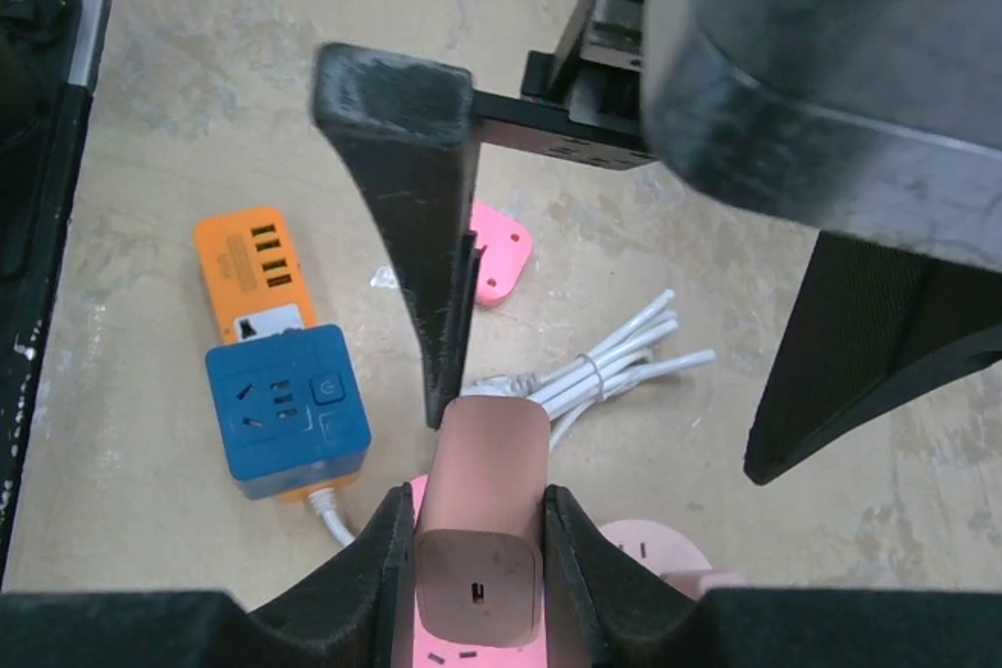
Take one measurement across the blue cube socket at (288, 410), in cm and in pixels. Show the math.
Actual span ~ 5.8 cm
Endpoints: (220, 427), (359, 393)
Apparent span = sqrt((359 - 220)**2 + (427 - 393)**2) = 143 px
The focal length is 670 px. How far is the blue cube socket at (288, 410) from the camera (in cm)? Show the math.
Distance from the camera = focal length * actual span / apparent span = 670 * 5.8 / 143 = 27.2 cm
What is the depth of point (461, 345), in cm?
17.0
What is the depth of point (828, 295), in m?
0.176
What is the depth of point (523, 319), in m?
0.415
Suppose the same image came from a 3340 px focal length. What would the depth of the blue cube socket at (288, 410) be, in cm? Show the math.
Distance from the camera = focal length * actual span / apparent span = 3340 * 5.8 / 143 = 135.5 cm
